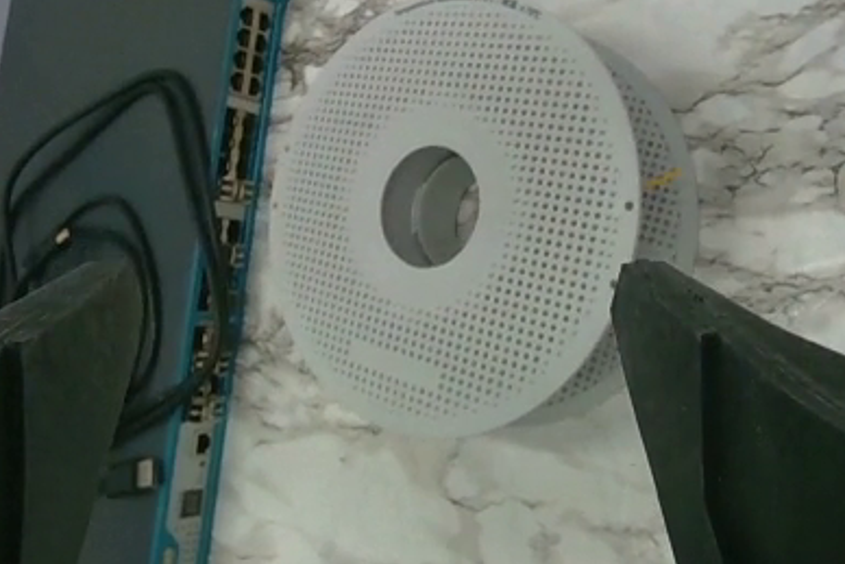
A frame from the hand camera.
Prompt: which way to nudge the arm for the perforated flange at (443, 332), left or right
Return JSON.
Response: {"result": "right"}

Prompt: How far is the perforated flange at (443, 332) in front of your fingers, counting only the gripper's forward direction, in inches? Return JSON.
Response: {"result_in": 4.1}

